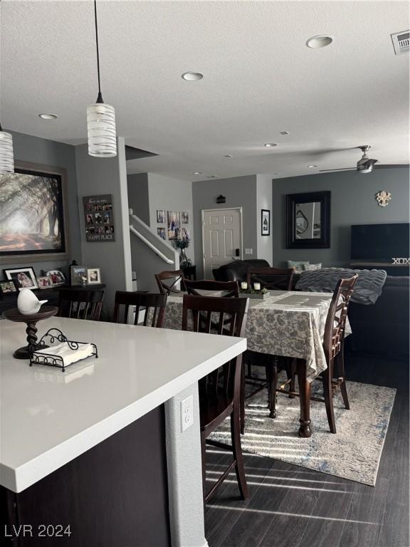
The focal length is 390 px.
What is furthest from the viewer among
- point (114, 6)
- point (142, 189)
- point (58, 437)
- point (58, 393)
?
point (142, 189)

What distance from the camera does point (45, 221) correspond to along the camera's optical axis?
472 centimetres

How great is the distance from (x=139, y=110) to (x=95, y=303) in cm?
213

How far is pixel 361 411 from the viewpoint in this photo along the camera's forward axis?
3168 millimetres

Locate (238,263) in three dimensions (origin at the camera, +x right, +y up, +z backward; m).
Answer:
(0.68, 0.19, -7.88)

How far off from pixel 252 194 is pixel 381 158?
2581 millimetres

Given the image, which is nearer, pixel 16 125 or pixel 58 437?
pixel 58 437

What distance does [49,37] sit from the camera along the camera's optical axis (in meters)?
2.38

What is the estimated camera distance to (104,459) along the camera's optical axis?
1207mm

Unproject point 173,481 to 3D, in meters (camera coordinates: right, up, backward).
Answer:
(-0.12, -0.79, -1.49)

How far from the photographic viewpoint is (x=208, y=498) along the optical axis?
78.7 inches

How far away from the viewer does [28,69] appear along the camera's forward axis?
2.79 metres

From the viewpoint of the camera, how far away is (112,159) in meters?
4.87

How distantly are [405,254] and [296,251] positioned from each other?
226cm

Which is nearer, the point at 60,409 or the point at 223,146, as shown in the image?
the point at 60,409

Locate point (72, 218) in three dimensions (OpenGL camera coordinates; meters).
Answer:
(-1.74, 0.73, -5.14)

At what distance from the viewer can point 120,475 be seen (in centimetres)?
127

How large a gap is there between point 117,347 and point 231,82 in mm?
2429

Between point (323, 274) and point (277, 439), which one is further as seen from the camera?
point (323, 274)

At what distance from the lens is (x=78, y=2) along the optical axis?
205 cm

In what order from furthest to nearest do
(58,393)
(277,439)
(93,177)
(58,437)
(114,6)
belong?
(93,177) > (277,439) > (114,6) > (58,393) > (58,437)

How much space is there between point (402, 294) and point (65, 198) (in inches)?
162

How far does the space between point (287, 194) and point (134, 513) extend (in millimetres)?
8428
